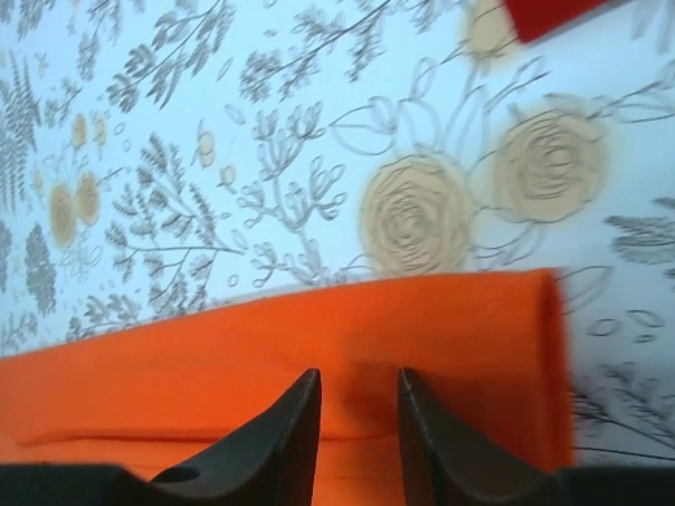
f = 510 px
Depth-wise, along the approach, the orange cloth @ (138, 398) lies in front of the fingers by 5.3 cm.
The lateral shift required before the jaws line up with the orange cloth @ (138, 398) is 11.4 cm to the left.
